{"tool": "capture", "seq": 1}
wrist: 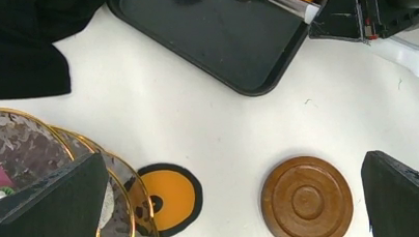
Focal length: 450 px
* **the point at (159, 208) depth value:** 0.503 metres
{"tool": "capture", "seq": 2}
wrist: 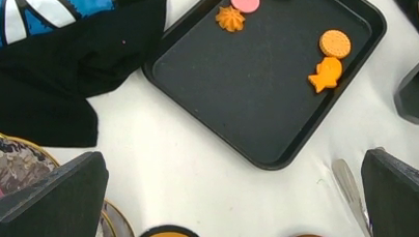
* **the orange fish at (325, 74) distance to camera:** 0.637 metres
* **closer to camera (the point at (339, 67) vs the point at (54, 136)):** the point at (54, 136)
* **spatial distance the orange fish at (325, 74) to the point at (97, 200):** 0.541 metres
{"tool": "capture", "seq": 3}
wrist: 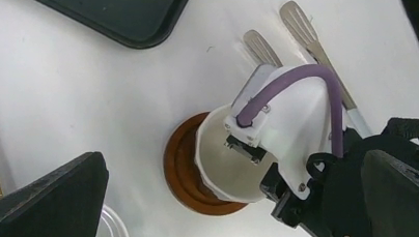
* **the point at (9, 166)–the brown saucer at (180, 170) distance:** 0.161 metres
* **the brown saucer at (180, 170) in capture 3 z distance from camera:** 0.461 metres
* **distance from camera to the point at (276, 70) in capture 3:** 0.253 metres
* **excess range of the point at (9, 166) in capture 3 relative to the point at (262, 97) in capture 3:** 0.197 metres
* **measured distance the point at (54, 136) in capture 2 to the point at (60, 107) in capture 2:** 0.034 metres
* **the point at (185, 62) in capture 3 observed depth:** 0.492 metres
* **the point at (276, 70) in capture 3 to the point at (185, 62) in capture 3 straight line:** 0.250 metres
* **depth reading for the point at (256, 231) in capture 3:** 0.478 metres
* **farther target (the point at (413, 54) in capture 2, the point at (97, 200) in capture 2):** the point at (413, 54) in capture 2
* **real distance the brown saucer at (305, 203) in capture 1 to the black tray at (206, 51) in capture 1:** 0.221 metres
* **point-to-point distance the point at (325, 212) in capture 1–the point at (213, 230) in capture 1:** 0.131 metres
